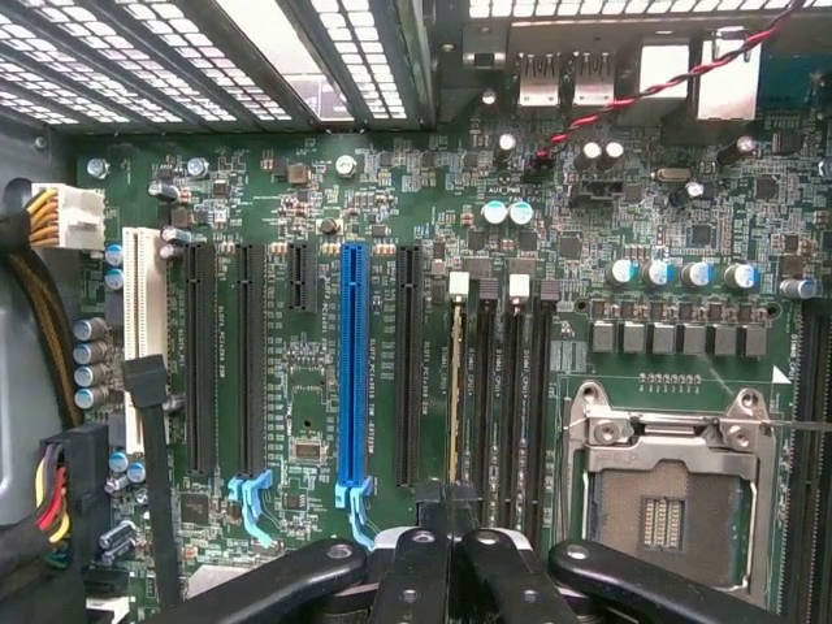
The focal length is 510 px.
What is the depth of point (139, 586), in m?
0.214
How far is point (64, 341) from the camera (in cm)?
19.9
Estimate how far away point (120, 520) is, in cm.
21.2
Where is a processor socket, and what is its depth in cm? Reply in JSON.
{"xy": [671, 488], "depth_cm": 18.5}
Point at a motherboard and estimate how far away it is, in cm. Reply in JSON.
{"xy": [382, 315], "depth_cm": 19.5}
